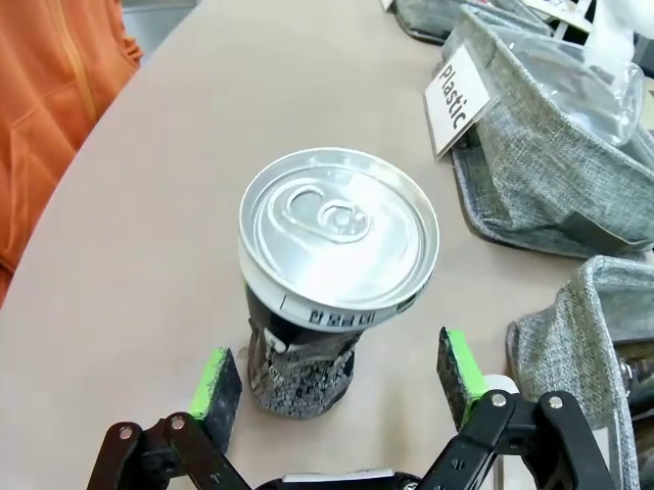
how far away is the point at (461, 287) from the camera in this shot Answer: 24.3 cm
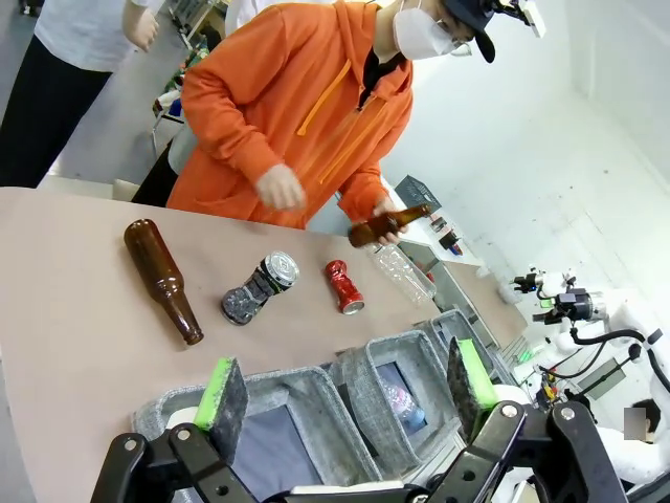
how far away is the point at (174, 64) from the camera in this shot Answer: 311.6 cm
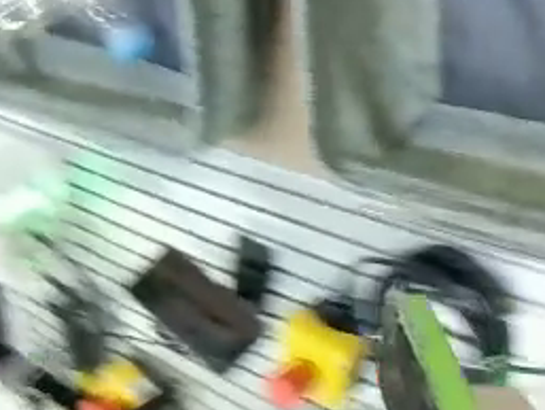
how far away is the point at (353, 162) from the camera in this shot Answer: 42.1 cm
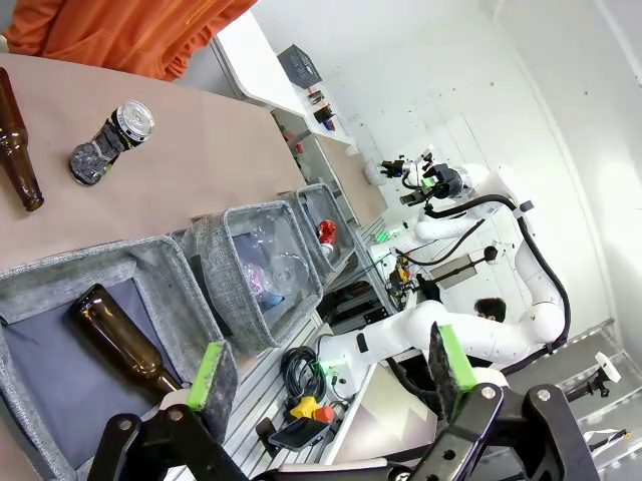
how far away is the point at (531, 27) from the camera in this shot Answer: 211.2 cm
